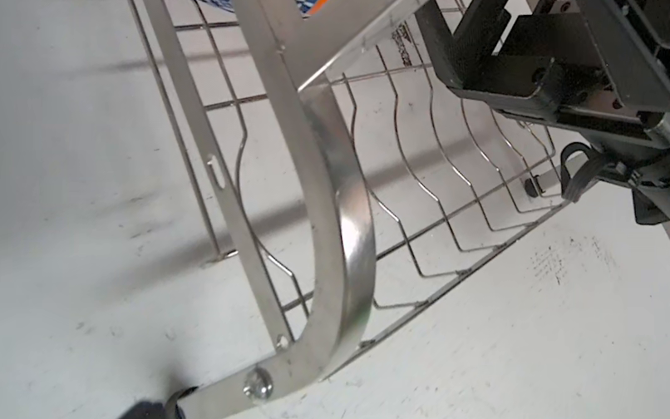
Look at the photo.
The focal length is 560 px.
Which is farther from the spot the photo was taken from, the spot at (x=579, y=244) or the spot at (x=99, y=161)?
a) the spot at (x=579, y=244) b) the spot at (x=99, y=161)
a) the spot at (x=579, y=244)
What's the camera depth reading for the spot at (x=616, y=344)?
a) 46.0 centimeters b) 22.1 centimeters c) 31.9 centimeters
a) 46.0 centimeters
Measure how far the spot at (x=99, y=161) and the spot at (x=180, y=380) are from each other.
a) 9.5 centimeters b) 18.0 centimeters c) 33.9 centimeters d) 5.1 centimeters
a) 9.5 centimeters
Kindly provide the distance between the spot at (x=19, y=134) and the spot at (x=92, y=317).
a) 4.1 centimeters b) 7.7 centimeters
b) 7.7 centimeters
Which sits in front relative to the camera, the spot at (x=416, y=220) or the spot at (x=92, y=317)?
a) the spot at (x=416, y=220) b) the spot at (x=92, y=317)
b) the spot at (x=92, y=317)
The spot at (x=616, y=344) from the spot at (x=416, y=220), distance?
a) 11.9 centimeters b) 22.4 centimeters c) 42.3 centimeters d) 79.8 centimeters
b) 22.4 centimeters
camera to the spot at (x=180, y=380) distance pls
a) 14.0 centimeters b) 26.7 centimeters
b) 26.7 centimeters
